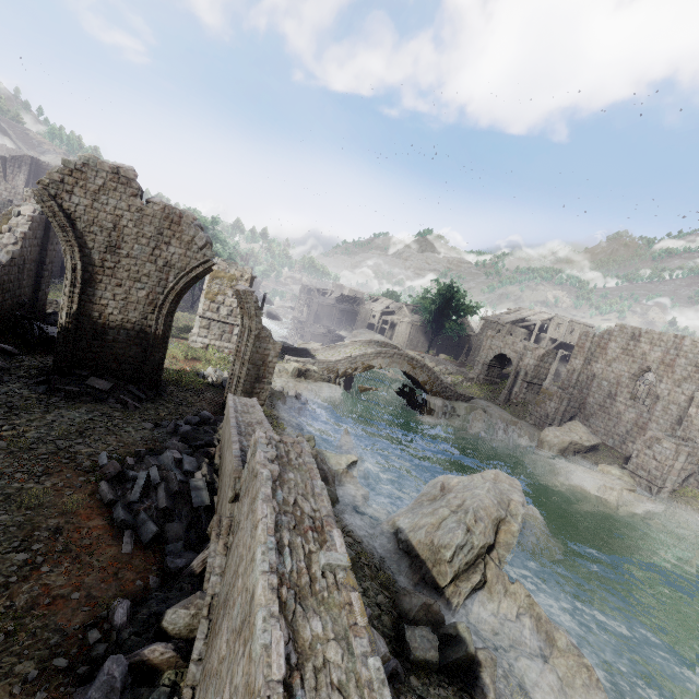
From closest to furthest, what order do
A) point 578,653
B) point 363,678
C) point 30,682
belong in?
point 363,678 → point 30,682 → point 578,653

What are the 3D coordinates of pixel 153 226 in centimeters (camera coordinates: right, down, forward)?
(-681, -427, 1213)

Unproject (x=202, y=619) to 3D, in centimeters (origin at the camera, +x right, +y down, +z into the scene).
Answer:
(-181, 333, 431)

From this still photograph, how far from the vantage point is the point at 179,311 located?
112 feet

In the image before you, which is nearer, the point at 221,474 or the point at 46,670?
the point at 46,670

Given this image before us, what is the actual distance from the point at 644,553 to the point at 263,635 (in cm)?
2242

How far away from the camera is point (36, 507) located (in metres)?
6.55

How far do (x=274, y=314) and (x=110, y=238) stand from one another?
55.5 meters

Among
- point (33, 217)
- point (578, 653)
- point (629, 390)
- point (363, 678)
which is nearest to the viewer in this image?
point (363, 678)

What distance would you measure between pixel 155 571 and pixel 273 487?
12.7 feet

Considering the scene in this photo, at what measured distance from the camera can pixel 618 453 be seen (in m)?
26.9

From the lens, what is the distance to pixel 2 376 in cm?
1167

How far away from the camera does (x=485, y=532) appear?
10.1m

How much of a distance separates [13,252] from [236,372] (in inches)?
465

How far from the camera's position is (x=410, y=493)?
57.4ft

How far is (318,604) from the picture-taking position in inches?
111

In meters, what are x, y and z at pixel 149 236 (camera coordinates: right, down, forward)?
(-6.98, -3.93, 12.16)

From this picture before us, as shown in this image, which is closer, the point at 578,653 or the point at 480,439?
the point at 578,653

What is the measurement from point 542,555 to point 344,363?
18778 millimetres

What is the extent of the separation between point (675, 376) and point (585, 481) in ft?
36.3

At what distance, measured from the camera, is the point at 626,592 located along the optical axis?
559 inches

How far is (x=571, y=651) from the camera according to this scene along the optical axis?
8.16 m

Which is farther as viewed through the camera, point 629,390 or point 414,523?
point 629,390
